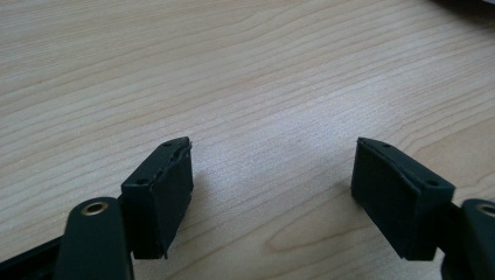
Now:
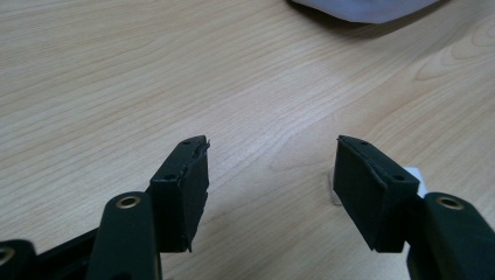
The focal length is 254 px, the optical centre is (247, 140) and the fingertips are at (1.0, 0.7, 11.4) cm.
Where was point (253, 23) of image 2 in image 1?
[367, 5]
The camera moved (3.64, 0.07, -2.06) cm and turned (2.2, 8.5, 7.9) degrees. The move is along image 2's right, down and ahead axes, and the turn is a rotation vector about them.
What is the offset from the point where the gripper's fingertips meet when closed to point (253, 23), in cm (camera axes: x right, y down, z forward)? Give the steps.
Same point in image 1: (367, 5)
Lens distortion: small
Without the rotation = (367, 5) rotated by (-2.2, -8.5, -7.9) degrees = (305, 12)
Parallax in x = 305 - 253 = 52 px
Pixels from centre = 305 - 247 = 58 px
Depth = (focal length * move right - pixels from centre * move ahead) / parallax = (254 * 3.64 - 58 * (-2.06)) / 52 = (924.56 - (-119.48)) / 52 = 1044.04 / 52 = 20.1 cm
Right of the camera = (x - centre x) * depth / focal length = (253 - 247) * 20.1 / 254 = 0.5 cm
Down from the camera = (y - centre y) * depth / focal length = (23 - 140) * 20.1 / 254 = -9.3 cm
Offset = (right, down, depth) - fingertips = (0.5, -9.3, 20.1) - (1.0, 0.7, 11.4) = (-0.5, -10.0, 8.7) cm
Is that point where the fingertips would close? no
